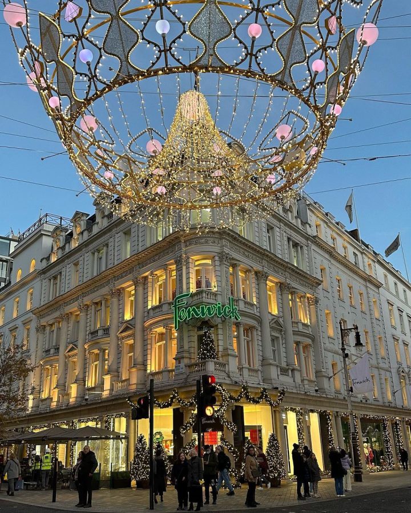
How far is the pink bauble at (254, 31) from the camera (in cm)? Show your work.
Endpoints: (254, 23), (254, 40)
Actual size ≈ 28.6 cm
Size in the image = 40 - 23 = 17 px
Focal length ≈ 510 px
Distance = focal length · actual size / size in the image = 510 · 28.6 / 17 = 858.0 cm
